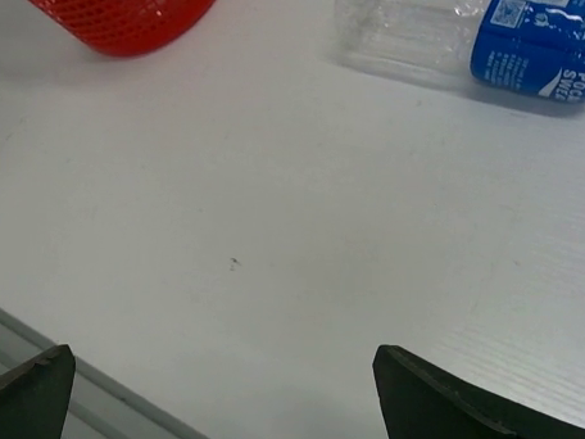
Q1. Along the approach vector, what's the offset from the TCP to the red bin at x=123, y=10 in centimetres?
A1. Approximately 36.8 centimetres

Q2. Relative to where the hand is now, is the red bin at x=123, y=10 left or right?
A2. Left

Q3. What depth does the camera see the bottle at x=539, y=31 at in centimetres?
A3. Approximately 27.2 centimetres

